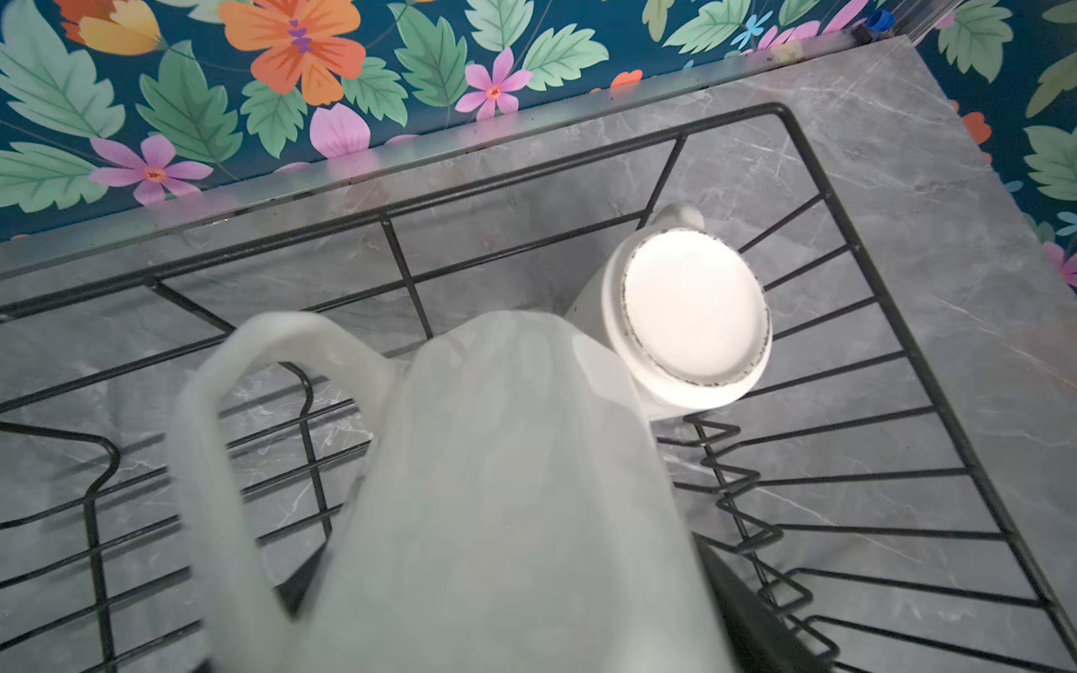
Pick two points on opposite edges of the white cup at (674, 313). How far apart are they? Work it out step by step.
Physical span ≈ 7.3 cm
Edges: (619, 246), (742, 395)
Apparent span = √((742 - 619)² + (395 - 246)²) = 193 px
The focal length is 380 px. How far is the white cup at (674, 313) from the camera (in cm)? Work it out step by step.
Distance from the camera = focal length · physical span / apparent span = 380 · 7.3 / 193 = 14.4 cm
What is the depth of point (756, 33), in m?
0.346
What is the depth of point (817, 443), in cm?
27.1
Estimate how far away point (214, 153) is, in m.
0.254
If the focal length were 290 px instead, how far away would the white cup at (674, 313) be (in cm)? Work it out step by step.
Distance from the camera = focal length · physical span / apparent span = 290 · 7.3 / 193 = 11.0 cm
